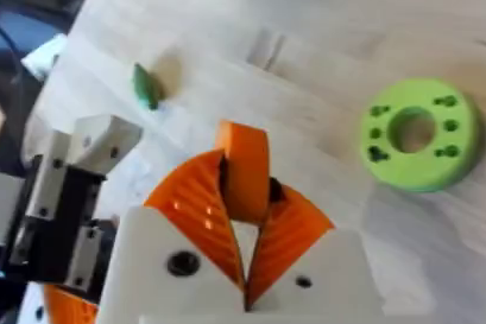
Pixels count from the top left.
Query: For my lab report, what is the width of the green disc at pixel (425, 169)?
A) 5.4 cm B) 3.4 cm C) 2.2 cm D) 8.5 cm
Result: D
